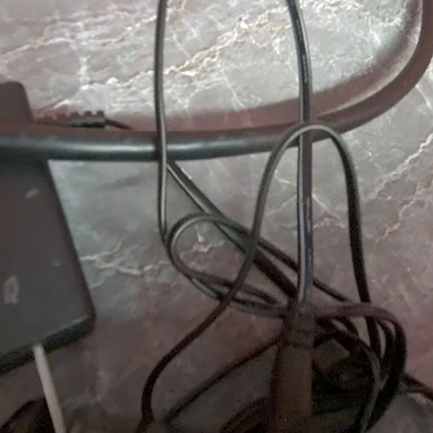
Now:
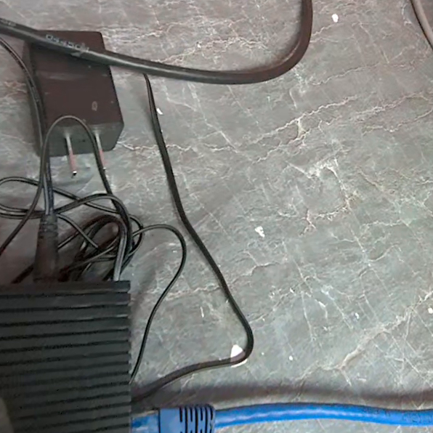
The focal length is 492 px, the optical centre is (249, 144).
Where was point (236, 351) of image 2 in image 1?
out of view
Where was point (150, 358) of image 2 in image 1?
out of view
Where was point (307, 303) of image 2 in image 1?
out of view
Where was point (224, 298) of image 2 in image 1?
out of view
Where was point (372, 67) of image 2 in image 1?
out of view
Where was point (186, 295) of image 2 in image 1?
out of view
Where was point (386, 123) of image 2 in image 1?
out of view
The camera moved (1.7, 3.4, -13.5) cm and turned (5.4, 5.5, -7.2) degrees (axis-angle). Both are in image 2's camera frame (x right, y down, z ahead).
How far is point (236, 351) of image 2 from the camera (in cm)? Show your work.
Match in image 1: out of view, so can't triangulate
Depth ≈ 22.4 cm
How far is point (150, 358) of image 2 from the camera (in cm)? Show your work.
Match in image 1: out of view, so can't triangulate
Depth ≈ 20.7 cm
